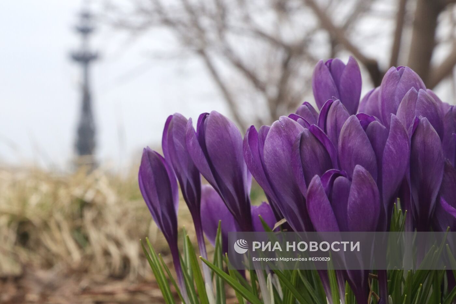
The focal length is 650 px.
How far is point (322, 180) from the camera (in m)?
0.223
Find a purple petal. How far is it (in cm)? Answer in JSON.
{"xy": [229, 165], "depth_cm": 25.1}
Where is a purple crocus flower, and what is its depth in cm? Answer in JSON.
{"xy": [186, 177], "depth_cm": 27.2}
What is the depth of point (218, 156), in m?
0.250
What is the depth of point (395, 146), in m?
0.223
